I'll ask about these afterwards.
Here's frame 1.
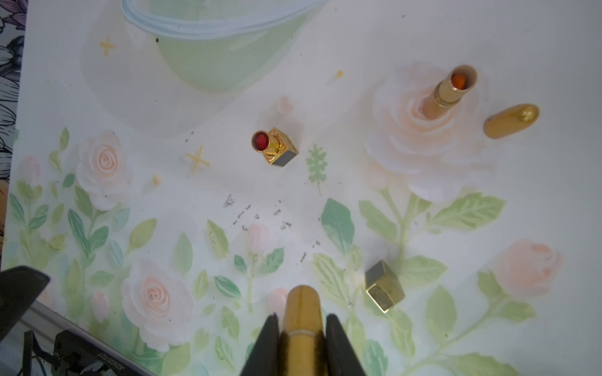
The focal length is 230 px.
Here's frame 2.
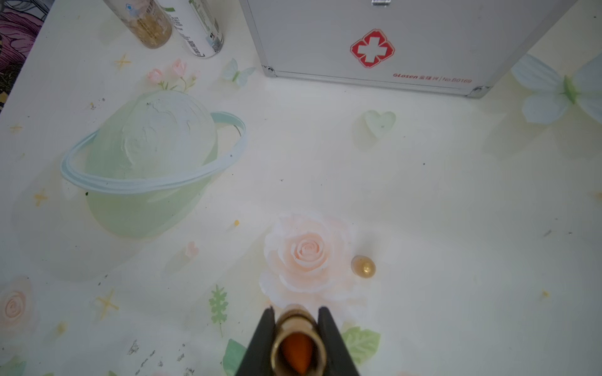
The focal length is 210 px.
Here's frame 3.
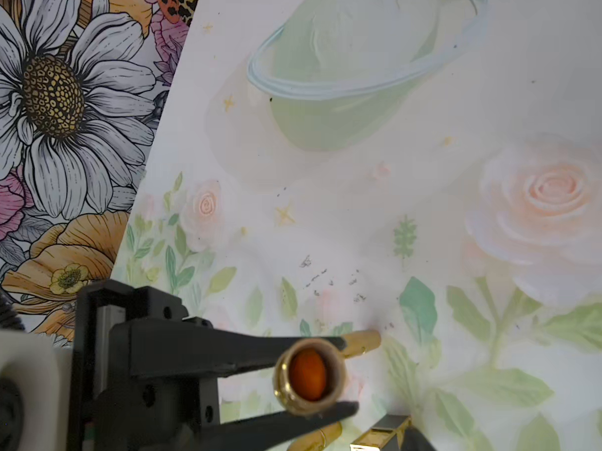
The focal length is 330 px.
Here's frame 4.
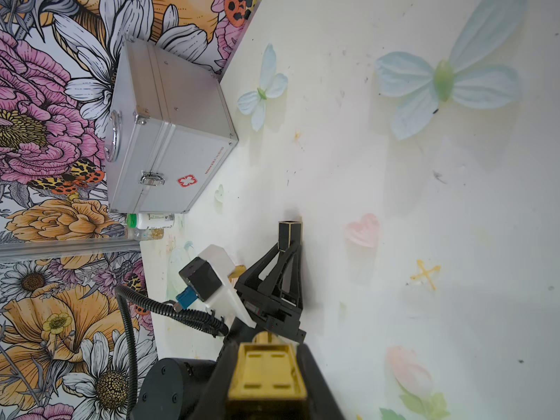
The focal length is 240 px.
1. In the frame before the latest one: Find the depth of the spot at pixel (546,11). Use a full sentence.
The spot at pixel (546,11) has a depth from the camera of 10.7 inches.
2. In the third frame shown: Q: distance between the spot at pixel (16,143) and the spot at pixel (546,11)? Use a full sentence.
distance from the spot at pixel (16,143) to the spot at pixel (546,11) is roughly 24.8 inches
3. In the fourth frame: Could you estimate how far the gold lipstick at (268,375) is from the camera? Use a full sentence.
The photo places the gold lipstick at (268,375) at a depth of 2.9 inches.
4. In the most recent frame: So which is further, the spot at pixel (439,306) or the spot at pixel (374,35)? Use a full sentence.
Of the two, the spot at pixel (439,306) and the spot at pixel (374,35), the farther is the spot at pixel (374,35).
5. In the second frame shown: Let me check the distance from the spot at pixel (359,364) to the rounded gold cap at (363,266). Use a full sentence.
The actual distance between the spot at pixel (359,364) and the rounded gold cap at (363,266) is close to 3.6 inches.
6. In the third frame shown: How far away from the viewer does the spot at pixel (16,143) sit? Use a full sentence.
From the lens, the spot at pixel (16,143) is about 18.8 inches away.
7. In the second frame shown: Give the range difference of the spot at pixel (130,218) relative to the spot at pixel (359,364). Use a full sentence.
How much farther the spot at pixel (130,218) is than the spot at pixel (359,364) from the camera: 2.7 inches.
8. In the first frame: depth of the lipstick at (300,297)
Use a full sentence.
The distance from the camera to the lipstick at (300,297) is 4.4 inches.
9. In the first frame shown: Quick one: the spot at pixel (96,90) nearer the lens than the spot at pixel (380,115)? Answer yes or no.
No
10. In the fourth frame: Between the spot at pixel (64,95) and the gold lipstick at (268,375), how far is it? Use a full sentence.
From the gold lipstick at (268,375) to the spot at pixel (64,95) it is 22.0 inches.
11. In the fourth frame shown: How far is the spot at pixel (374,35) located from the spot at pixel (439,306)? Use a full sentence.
Between the spot at pixel (374,35) and the spot at pixel (439,306), the distance is 10.0 inches.
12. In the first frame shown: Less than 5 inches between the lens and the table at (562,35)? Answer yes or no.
No
